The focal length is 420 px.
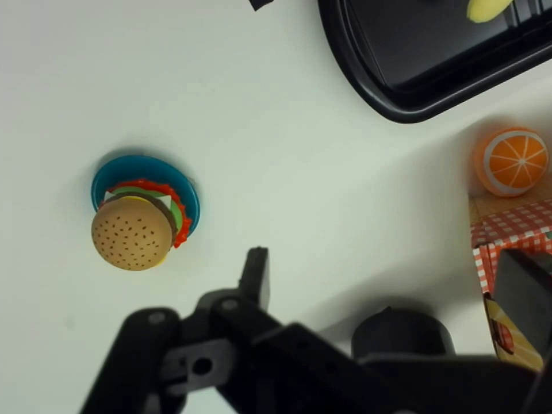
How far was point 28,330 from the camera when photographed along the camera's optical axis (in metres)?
0.503

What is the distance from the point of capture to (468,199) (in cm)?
39.1

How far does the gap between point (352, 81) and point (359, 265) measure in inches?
7.72

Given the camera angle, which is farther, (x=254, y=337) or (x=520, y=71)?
(x=520, y=71)

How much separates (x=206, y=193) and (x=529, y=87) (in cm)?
29.5

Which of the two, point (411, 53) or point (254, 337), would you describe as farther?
point (411, 53)

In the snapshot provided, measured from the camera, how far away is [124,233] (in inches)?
13.70

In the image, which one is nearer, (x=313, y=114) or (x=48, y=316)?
(x=313, y=114)

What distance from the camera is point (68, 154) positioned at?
0.388 m

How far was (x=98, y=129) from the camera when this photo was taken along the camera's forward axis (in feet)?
1.228

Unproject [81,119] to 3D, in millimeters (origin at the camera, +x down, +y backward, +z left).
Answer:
(-75, -371, 166)

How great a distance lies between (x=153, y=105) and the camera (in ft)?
1.185

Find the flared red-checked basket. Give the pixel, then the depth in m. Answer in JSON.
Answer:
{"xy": [549, 215], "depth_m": 0.299}

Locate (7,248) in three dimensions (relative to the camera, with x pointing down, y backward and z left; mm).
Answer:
(42, -444, 272)

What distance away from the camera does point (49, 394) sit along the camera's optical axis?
1.842 ft

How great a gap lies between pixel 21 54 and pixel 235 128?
0.577 feet

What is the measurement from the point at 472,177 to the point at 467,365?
0.326 metres

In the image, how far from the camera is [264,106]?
0.357 meters
